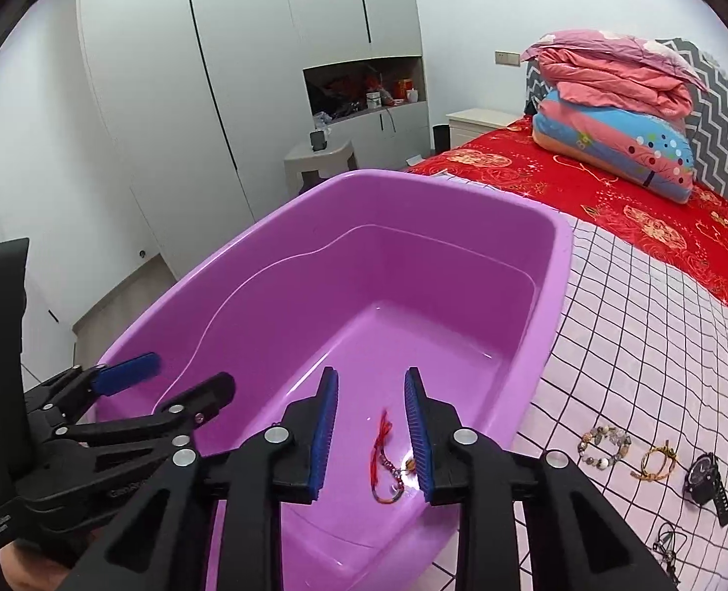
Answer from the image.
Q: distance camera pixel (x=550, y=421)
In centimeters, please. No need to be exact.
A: ~26 cm
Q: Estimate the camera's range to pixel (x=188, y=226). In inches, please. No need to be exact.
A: ~52 in
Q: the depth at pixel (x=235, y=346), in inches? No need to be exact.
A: ~11 in
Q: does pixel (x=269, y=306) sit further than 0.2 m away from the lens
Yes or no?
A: yes
